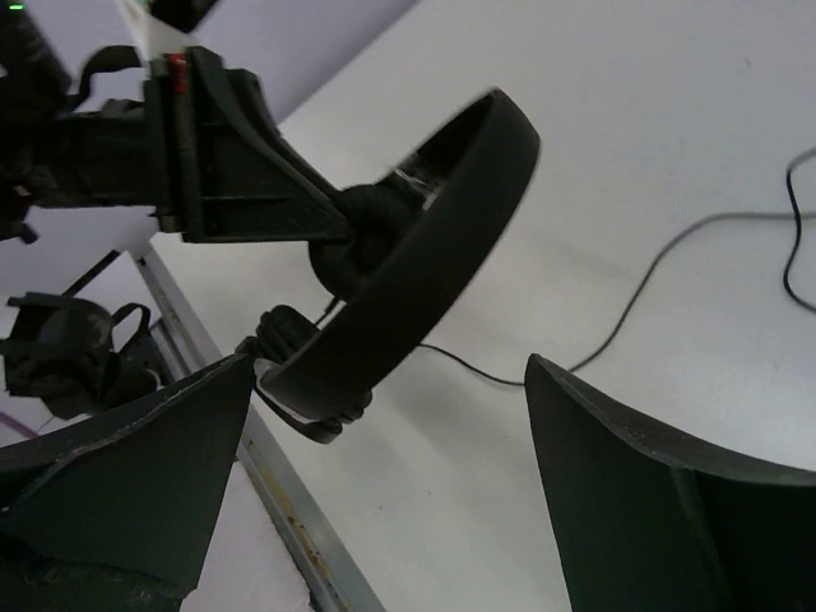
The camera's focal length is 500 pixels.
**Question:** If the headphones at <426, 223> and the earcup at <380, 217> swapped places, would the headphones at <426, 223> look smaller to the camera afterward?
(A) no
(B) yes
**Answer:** B

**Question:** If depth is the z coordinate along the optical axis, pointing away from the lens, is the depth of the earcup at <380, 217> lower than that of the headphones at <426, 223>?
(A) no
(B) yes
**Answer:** A

